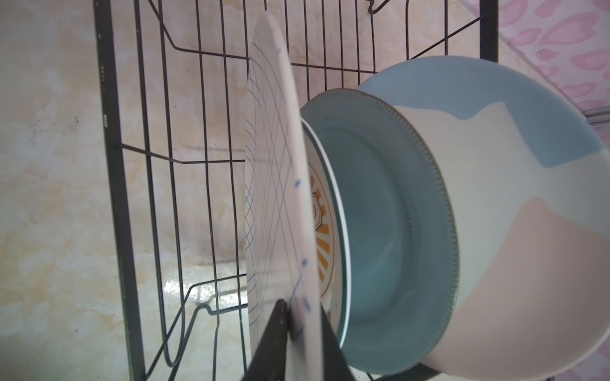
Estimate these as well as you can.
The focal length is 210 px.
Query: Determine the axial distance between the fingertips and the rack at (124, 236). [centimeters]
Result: Roughly 3.6 cm.
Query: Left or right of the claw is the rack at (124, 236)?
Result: Left.
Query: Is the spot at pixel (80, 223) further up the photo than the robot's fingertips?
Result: Yes.
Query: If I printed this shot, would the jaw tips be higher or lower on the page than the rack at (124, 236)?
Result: Lower.
